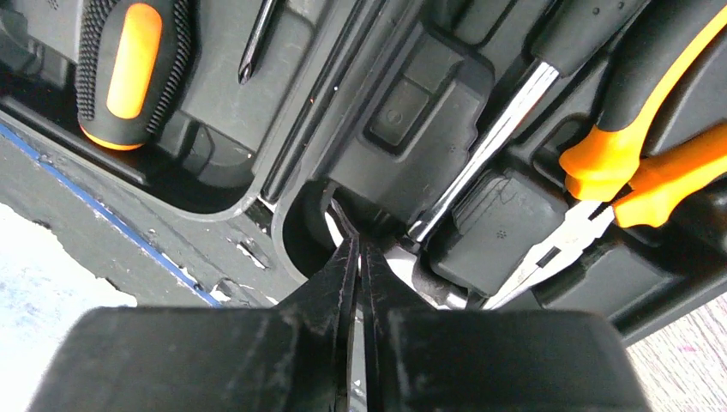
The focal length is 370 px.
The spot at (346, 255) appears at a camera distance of 12.2 centimetres.
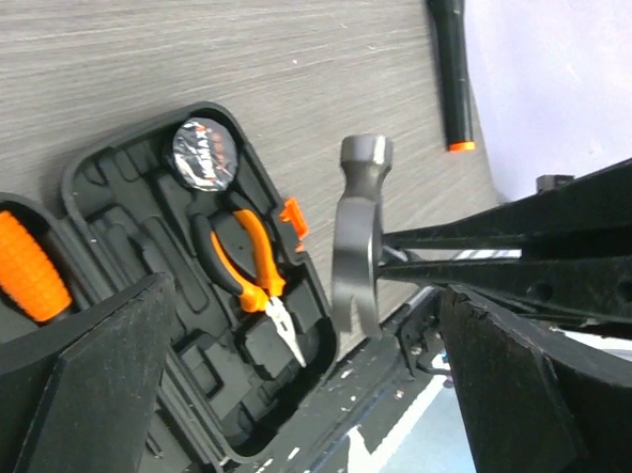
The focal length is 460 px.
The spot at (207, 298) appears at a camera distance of 35.5 centimetres.
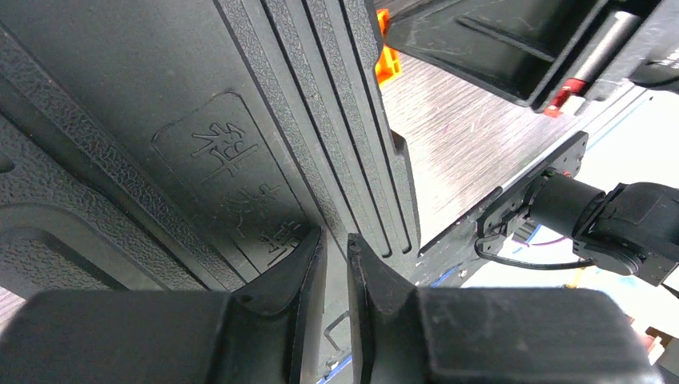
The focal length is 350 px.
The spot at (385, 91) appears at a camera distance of 21.9 centimetres.
